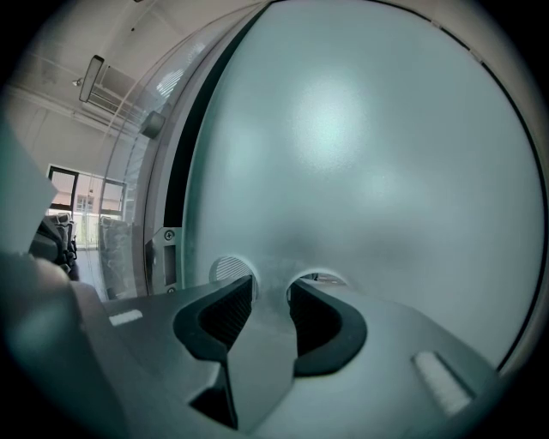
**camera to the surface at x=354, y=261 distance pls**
10.5 centimeters

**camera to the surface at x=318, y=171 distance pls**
10.9 centimeters

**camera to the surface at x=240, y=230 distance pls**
11.9 centimeters

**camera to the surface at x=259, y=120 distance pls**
11.7 centimeters

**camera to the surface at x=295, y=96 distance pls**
11.0 centimeters

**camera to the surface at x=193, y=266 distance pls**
12.7 centimeters

